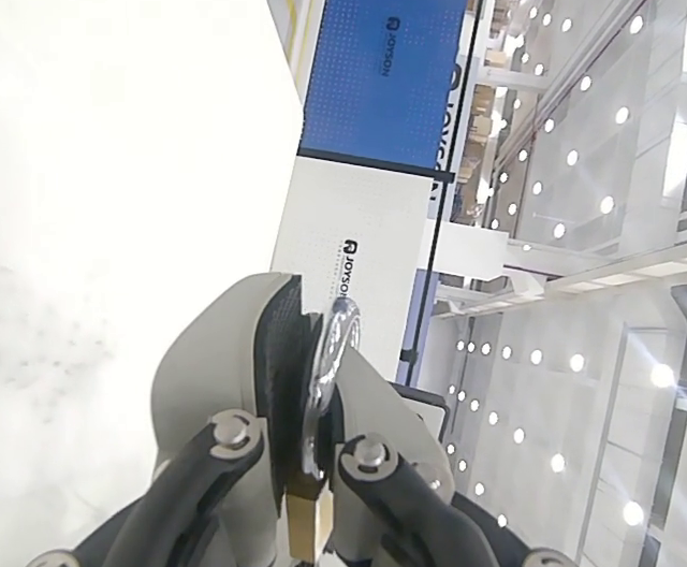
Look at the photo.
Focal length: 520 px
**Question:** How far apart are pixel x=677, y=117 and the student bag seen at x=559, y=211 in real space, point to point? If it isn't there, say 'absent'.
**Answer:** absent

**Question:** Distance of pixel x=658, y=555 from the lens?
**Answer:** Depth: 429 cm.

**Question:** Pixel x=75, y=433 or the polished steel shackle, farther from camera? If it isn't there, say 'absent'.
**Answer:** Pixel x=75, y=433 is further.

